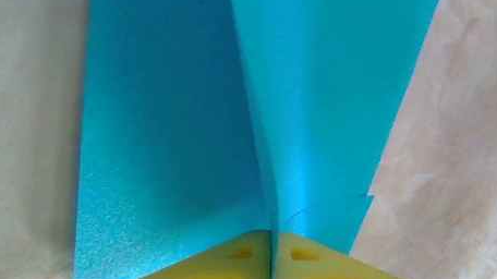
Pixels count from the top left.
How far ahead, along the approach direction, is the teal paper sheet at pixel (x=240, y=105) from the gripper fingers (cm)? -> 1.3
